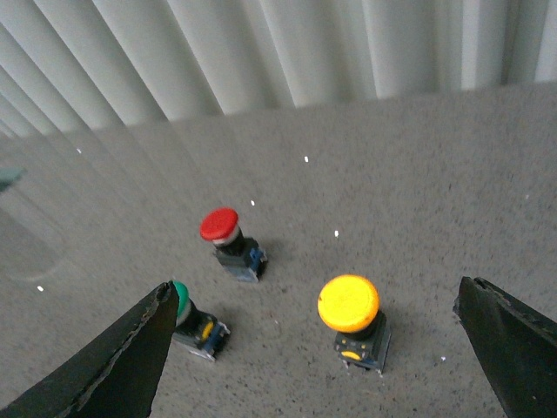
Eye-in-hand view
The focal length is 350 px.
The width of the yellow cap near (349, 300) is 0.038 metres.
Looking through the camera, the yellow cap near (349, 300) is about 0.217 metres away.
